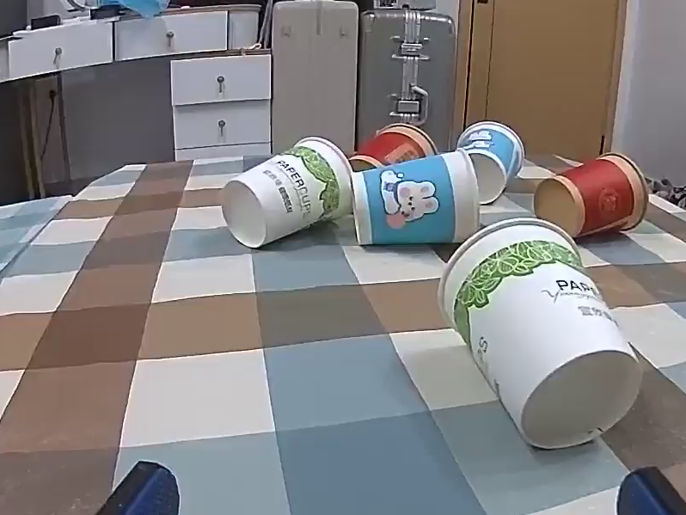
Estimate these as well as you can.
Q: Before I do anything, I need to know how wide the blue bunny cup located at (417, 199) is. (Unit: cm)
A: Just about 6.0 cm.
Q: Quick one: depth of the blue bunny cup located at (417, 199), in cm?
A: 36.1 cm.
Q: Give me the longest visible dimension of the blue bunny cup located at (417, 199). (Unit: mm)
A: Approximately 87 mm.
